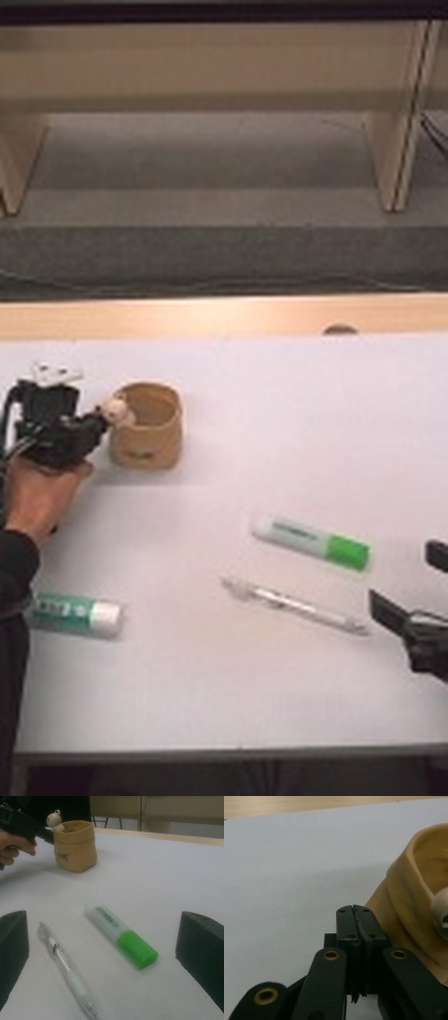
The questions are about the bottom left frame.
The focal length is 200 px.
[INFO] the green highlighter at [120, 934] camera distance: 8.8in
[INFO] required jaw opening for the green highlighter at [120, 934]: 0.9in
